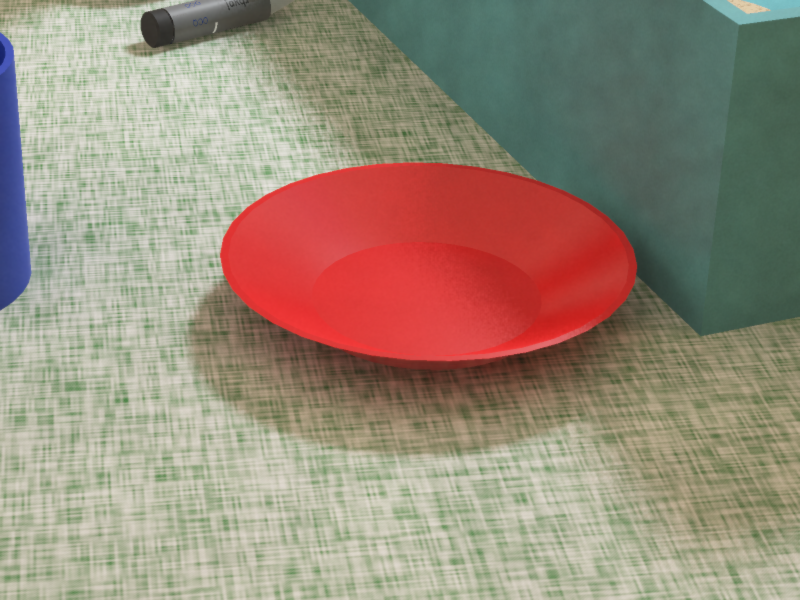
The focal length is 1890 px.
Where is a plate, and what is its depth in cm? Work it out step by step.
Pixel: (428, 263)
Edges: (221, 259), (635, 272)
Apparent size = √((635 - 221)² + (272 - 259)²) = 414 px
Real size ≈ 14.9 cm
Distance from the camera = focal length × real size / apparent size = 1890 × 14.9 / 414 = 68.0 cm
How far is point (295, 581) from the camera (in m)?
0.554
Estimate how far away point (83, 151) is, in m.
0.804
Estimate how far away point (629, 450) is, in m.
0.618
